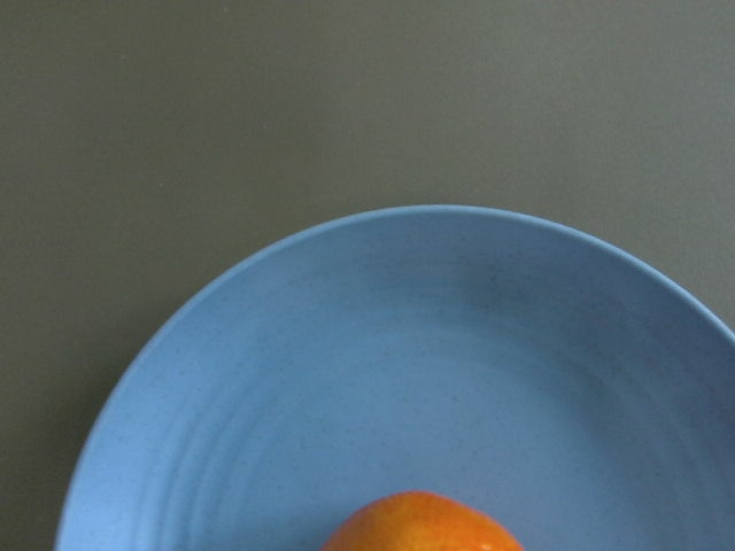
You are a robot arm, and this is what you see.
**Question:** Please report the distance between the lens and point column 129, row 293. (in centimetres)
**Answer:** around 20.2 centimetres

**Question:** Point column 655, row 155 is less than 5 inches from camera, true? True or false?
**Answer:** false

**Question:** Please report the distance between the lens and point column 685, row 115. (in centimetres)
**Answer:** around 19.9 centimetres

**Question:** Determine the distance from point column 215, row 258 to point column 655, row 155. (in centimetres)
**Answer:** around 16.9 centimetres

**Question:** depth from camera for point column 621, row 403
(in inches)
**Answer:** around 6.9 inches

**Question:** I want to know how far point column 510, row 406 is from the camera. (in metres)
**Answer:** around 0.181 metres

